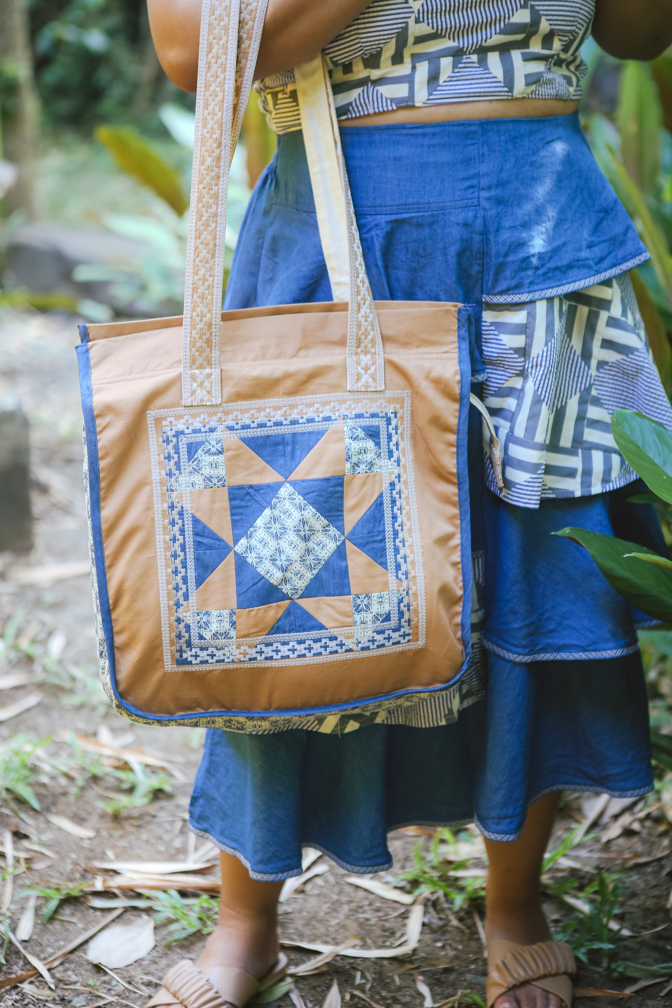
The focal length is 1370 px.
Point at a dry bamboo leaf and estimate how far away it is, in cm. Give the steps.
Location: (375, 951)
Endpoints: (280, 944), (421, 932)
Span in the image = √((421 − 280)² + (944 − 932)²) = 142 px
Actual span ≈ 18.6 cm
Depth = focal length × actual span ÷ span in the image = 1370 × 18.6 ÷ 142 = 179.5 cm
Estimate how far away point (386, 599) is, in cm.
135.6
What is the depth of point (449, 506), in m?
1.382
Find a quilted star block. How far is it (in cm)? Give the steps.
Location: (286, 532)
Endpoints: (214, 663), (361, 393)
Span in the image = √((361 − 214)² + (663 − 393)²) = 307 px
Actual span ≈ 30.0 cm
Depth = focal length × actual span ÷ span in the image = 1370 × 30.0 ÷ 307 = 133.9 cm
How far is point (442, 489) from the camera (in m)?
1.383
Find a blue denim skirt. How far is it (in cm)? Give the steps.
Location: (528, 570)
Endpoints: (443, 824), (468, 128)
Span in the image = √((468 − 443)² + (824 − 128)²) = 696 px
Actual span ≈ 76.8 cm
Depth = focal length × actual span ÷ span in the image = 1370 × 76.8 ÷ 696 = 151.2 cm
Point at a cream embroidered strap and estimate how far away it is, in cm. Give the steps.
Location: (340, 223)
Endpoints: (306, 63), (370, 386)
Span in the image = √((370 − 306)² + (386 − 63)²) = 329 px
Actual span ≈ 33.7 cm
Depth = focal length × actual span ÷ span in the image = 1370 × 33.7 ÷ 329 = 140.3 cm
